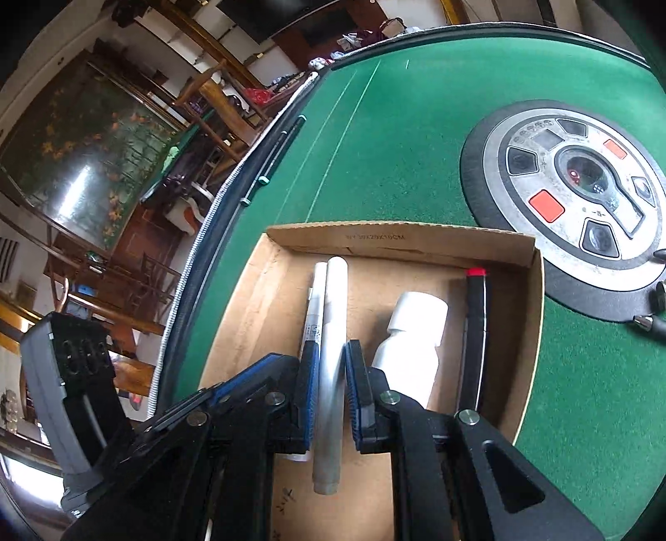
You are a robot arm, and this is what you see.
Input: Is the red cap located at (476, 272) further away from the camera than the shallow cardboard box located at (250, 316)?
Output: nope
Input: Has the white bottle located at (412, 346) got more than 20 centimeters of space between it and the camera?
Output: nope
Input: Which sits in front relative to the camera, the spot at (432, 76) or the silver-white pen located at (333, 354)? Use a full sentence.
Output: Weighing the spot at (432, 76) against the silver-white pen located at (333, 354) for camera distance, the nearer is the silver-white pen located at (333, 354).
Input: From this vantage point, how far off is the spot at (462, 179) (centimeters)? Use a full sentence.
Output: The z-distance from the camera to the spot at (462, 179) is 17.4 centimeters.
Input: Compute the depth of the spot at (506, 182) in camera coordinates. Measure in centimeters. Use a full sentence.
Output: Relative to the camera, the spot at (506, 182) sits at a depth of 15.1 centimeters.
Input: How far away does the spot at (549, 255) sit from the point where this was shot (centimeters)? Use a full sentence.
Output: The spot at (549, 255) appears at a camera distance of 11.9 centimeters.
